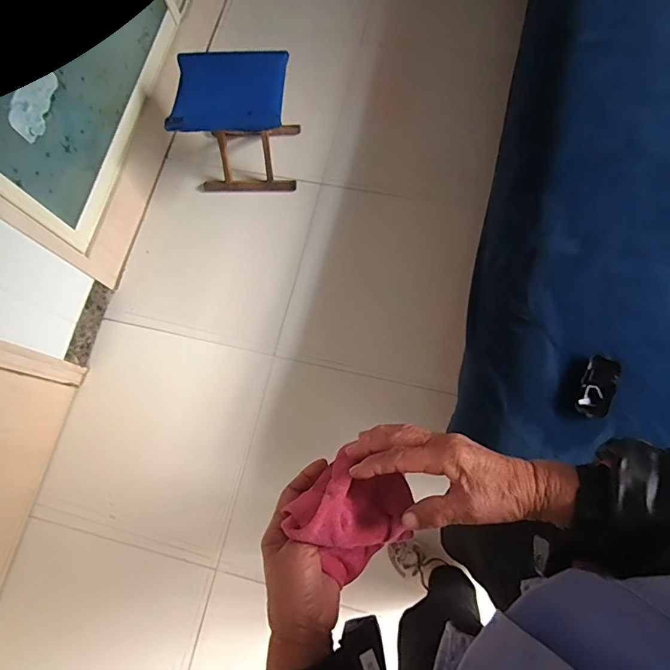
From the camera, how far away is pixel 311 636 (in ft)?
1.141

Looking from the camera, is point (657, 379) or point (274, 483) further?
point (274, 483)

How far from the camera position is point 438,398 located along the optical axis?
1.295 m

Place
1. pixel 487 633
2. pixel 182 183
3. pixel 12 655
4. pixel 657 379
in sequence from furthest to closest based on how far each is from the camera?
pixel 182 183 → pixel 12 655 → pixel 657 379 → pixel 487 633

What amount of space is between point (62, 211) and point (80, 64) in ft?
1.329

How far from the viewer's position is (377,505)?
15.83 inches

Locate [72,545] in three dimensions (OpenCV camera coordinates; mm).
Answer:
(-740, 595, 1251)

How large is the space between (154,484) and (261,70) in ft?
4.198

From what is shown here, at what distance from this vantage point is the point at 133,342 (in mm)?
1441

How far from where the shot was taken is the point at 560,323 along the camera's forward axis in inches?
31.83

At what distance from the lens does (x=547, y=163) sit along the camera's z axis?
97.7cm

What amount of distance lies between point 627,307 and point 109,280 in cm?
138.0

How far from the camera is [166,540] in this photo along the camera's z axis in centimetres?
133.1

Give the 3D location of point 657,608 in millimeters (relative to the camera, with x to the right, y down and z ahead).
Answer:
(184, 156, 252)

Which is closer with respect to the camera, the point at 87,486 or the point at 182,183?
the point at 87,486

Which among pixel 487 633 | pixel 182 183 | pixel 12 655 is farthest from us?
pixel 182 183

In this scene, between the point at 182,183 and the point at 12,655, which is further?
the point at 182,183

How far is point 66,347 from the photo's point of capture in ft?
4.230

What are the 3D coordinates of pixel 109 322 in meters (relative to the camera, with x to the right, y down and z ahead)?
(-0.718, -0.039, 1.415)

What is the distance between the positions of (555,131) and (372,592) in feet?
3.983

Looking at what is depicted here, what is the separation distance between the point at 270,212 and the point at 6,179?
2.348 ft

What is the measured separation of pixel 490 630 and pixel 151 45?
1.777 m

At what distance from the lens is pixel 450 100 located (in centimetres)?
147.4
